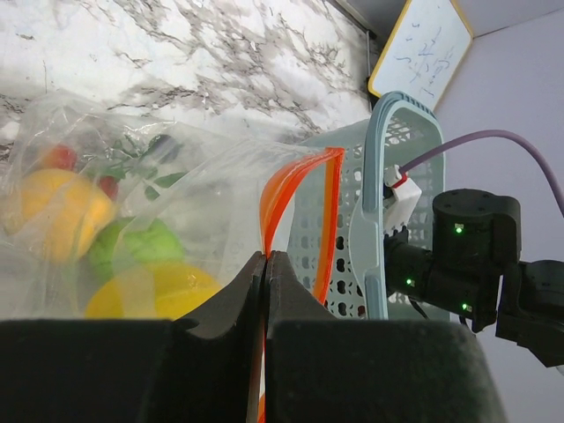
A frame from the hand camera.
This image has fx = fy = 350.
Point (181,100) lies at roughly 13.8 inches from the camera.
Between point (329,54) and point (170,137), the one that lies farther from the camera is point (329,54).
The real-world distance between point (514,398) and point (170,137) is approximately 32.5 inches.
Point (414,72) lies at roughly 26.7 inches from the camera.
Seen from the camera, point (514,398) lies at a depth of 27.8 inches.
Point (18,187) appears at a camera distance of 9.5 inches.
